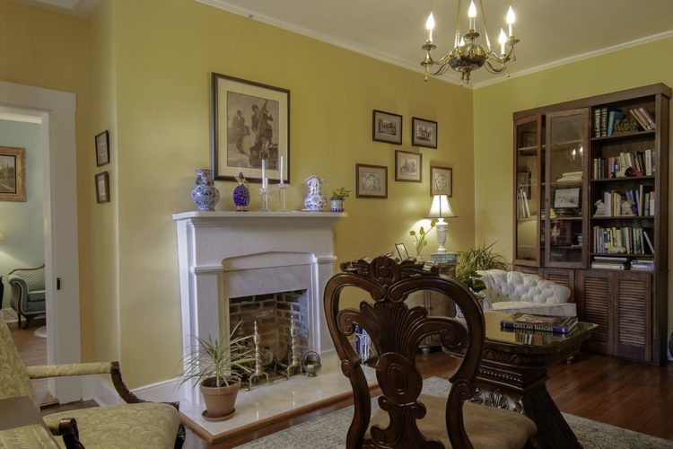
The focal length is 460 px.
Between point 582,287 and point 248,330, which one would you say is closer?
point 248,330

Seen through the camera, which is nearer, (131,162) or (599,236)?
(131,162)

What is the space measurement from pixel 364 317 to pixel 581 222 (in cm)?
371

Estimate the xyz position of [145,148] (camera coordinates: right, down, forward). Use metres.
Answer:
(-1.26, -0.50, 3.01)

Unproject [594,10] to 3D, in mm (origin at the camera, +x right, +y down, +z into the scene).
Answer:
(2016, -1672, 3559)

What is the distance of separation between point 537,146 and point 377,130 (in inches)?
65.4

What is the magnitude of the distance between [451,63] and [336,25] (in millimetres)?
1697

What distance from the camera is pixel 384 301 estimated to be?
4.42ft

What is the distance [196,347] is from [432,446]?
6.89 ft

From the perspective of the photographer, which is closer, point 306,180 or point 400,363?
point 400,363

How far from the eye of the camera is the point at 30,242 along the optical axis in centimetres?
662

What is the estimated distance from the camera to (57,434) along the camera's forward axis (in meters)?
1.32

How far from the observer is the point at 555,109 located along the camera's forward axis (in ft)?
14.7

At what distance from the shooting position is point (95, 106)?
127 inches

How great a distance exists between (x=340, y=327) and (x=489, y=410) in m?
0.70

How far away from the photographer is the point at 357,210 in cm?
424

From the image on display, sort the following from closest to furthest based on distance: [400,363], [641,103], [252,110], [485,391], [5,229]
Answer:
[400,363] < [485,391] < [252,110] < [641,103] < [5,229]

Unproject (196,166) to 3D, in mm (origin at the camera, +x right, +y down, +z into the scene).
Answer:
(-992, -409, 3219)

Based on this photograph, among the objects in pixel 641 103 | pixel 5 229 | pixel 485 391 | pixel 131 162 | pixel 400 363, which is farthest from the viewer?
pixel 5 229

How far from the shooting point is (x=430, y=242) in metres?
4.90

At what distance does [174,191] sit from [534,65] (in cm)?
388

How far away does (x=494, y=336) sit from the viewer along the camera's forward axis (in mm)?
2137

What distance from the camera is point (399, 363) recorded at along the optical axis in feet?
4.39
